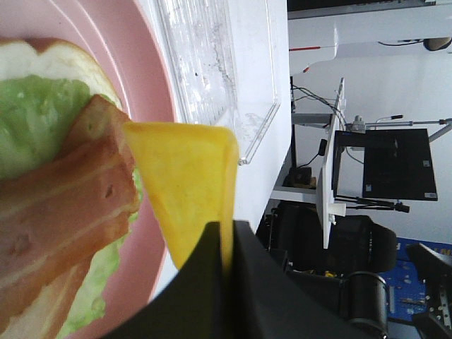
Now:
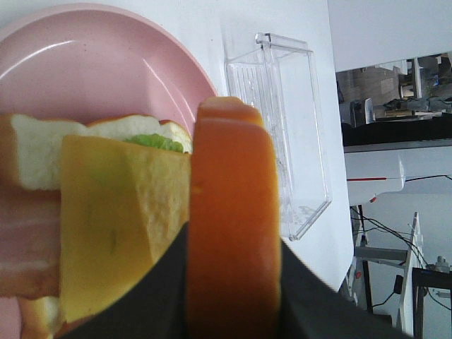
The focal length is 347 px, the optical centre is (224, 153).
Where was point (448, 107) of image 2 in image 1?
out of view
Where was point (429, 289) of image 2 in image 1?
[347, 147]
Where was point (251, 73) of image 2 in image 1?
out of view
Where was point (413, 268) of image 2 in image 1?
[336, 131]
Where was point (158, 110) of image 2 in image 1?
[33, 20]
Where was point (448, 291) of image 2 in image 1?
[362, 147]
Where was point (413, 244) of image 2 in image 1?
[337, 109]
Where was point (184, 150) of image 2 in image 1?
[92, 89]
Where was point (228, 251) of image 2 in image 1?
moved
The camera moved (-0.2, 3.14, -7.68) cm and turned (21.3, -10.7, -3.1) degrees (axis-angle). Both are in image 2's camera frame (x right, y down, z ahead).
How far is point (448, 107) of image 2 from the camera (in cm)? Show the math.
In image 1: out of view, so can't triangulate
Depth ≈ 316.1 cm
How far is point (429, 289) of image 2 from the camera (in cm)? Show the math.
In image 1: (347, 147)
Lens distortion: small
Without the rotation = (347, 147) rotated by (-21.3, 10.7, 3.1) degrees = (436, 298)
Parallax in y = 298 - 289 = 9 px, too small to triangulate
Depth ≈ 207.1 cm
